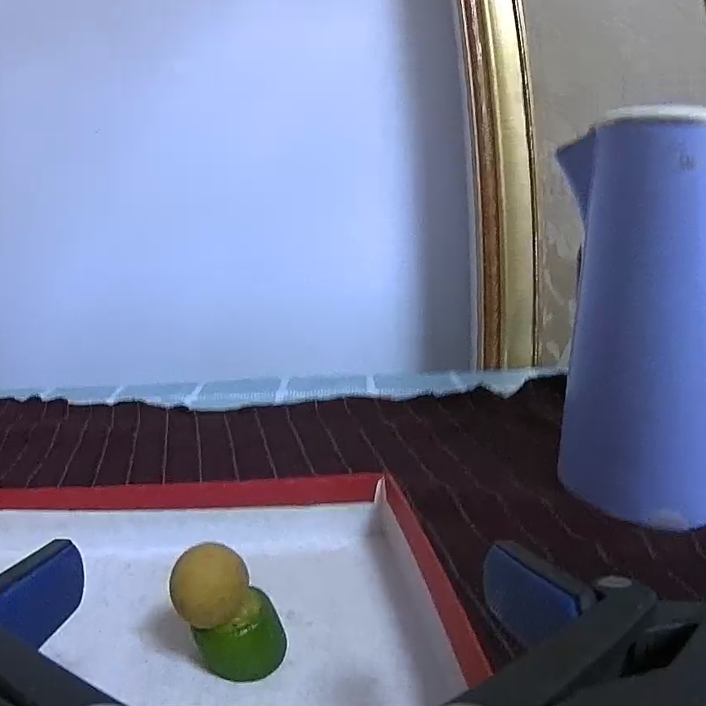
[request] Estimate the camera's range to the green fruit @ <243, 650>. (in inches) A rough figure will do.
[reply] Its depth is about 8 in.
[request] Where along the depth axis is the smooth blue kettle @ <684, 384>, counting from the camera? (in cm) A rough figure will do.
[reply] It's about 27 cm away.
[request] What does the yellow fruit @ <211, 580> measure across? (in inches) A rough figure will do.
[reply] Roughly 1 in.
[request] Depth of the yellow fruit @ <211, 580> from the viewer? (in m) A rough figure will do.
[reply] I'd estimate 0.20 m.
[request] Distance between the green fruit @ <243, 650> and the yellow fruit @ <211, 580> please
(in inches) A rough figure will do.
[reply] Roughly 1 in.
